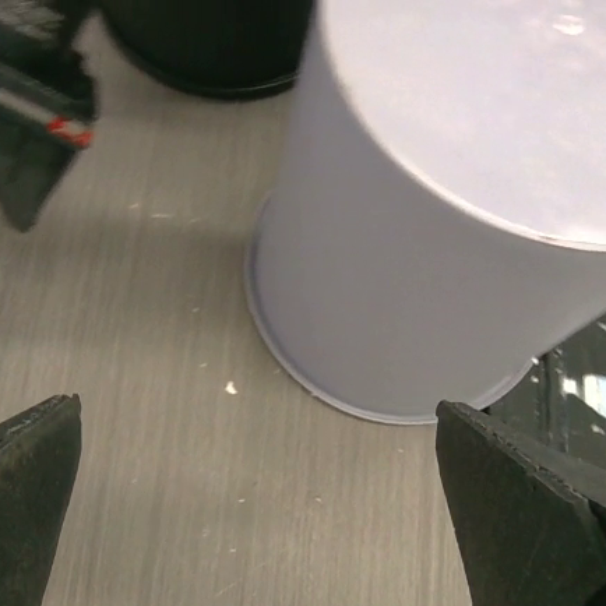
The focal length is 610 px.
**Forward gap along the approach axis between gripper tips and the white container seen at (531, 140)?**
10.9cm.

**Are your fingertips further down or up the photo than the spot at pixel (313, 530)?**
Up.

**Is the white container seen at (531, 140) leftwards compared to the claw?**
No.

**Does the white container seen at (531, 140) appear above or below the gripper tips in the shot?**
Above.

